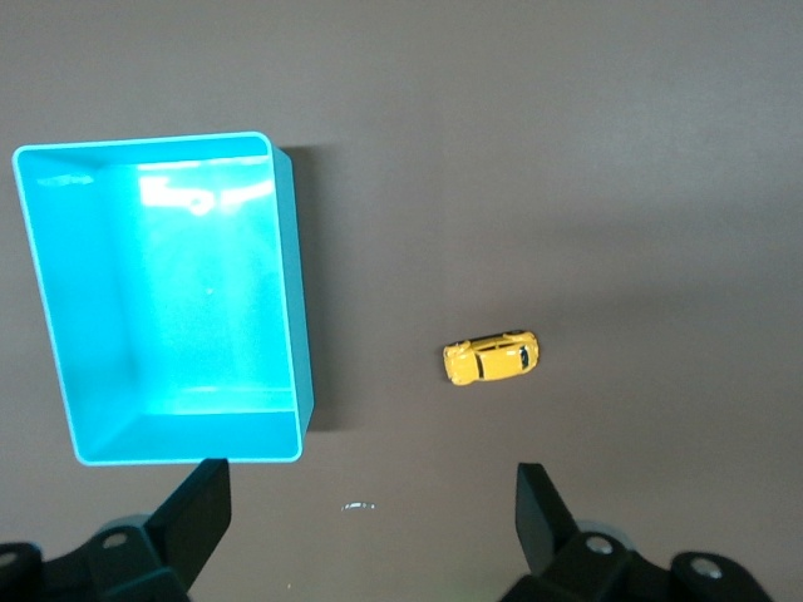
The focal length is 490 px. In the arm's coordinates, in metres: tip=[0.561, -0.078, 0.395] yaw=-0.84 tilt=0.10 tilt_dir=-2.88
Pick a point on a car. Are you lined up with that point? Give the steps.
Car: pixel (491, 359)
Where the gripper would land: (411, 300)
Error right in the picture: about 0.087 m
Error up in the picture: about -0.060 m
Picture right, in the arm's axes = (cos(yaw), sin(yaw)) = (cos(-0.84), sin(-0.84)) = (0.667, -0.745)
Picture up, in the arm's axes = (-sin(yaw), cos(yaw)) = (0.745, 0.667)
Move = error right * picture right + error up * picture up = 0.087 * (0.667, -0.745) + (-0.060) * (0.745, 0.667) = (0.013, -0.105) m
Goal = tip + move = (0.561, -0.078) + (0.013, -0.105) = (0.574, -0.183) m
Distance to move = sqrt(0.013^2 + (-0.105)^2) = 0.106 m
Lined up (within 0.02 m)? 0.106 >= 0.02, so no
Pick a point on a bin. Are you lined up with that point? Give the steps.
Bin: pixel (290, 289)
Where the gripper would land: (411, 300)
Error right in the picture: about -0.118 m
Error up in the picture: about 0.026 m
Picture right, in the arm's axes = (cos(yaw), sin(yaw)) = (cos(-0.84), sin(-0.84)) = (0.667, -0.745)
Picture up, in the arm's axes = (-sin(yaw), cos(yaw)) = (0.745, 0.667)
Move = error right * picture right + error up * picture up = -0.118 * (0.667, -0.745) + 0.026 * (0.745, 0.667) = (-0.059, 0.105) m
Goal = tip + move = (0.561, -0.078) + (-0.059, 0.105) = (0.502, 0.027) m
Distance to move = sqrt((-0.059)^2 + 0.105^2) = 0.120 m
Lined up (within 0.02 m)? 0.120 >= 0.02, so no
